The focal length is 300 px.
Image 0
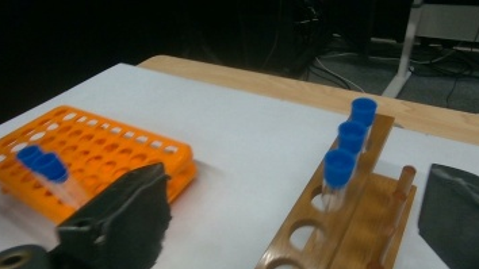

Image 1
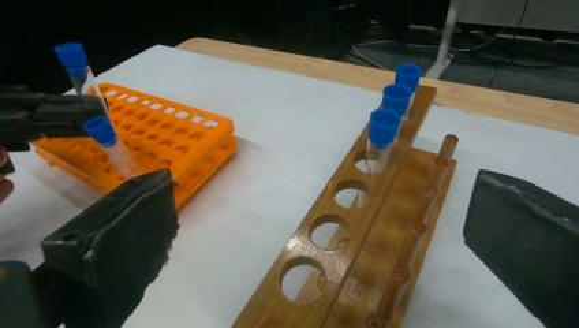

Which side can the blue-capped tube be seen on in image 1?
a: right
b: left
b: left
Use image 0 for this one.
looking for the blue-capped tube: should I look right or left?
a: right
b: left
a: right
